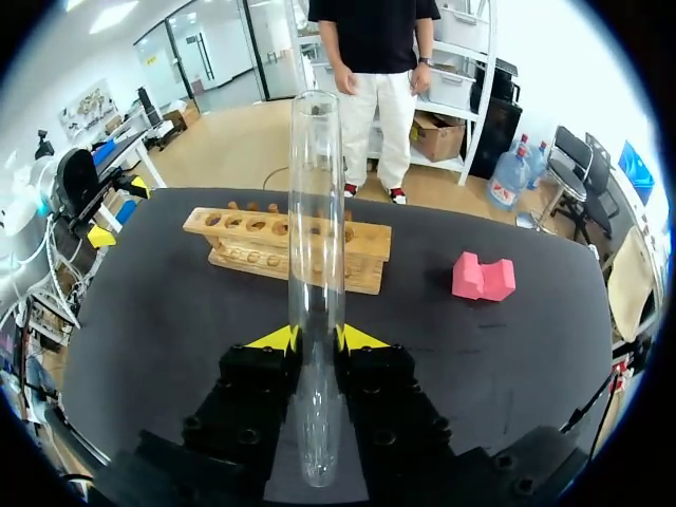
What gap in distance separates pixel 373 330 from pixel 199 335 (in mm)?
218

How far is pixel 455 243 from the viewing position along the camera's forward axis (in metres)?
0.28

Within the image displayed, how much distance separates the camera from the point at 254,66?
2.43 metres

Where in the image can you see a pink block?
(477,277)

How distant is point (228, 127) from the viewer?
8.046 feet

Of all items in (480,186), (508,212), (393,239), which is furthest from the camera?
(480,186)

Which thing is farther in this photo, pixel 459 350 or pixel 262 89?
pixel 262 89

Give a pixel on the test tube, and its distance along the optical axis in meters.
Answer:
(318, 265), 0.094 meters

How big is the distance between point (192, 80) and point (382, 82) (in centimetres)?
416.6

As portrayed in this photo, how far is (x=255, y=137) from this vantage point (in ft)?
7.00

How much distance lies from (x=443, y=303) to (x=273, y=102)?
349.8cm

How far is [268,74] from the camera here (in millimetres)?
2604

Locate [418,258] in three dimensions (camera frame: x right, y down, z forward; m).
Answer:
(0.125, 0.016, 0.278)

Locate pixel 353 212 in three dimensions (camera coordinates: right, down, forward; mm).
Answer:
(43, -51, 335)

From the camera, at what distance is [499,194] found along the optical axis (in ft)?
3.92

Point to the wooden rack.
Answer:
(282, 246)

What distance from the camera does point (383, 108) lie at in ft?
2.90

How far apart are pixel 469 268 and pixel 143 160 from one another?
6.202ft

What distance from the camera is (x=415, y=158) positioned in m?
1.36

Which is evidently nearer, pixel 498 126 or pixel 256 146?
pixel 498 126
